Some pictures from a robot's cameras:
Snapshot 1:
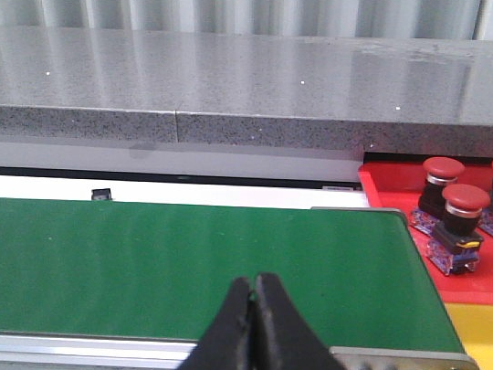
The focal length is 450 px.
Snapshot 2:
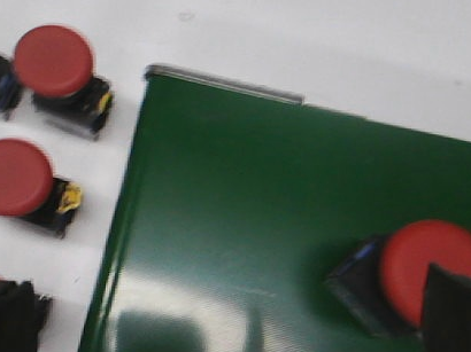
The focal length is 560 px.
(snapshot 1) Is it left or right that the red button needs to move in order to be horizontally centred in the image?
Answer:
left
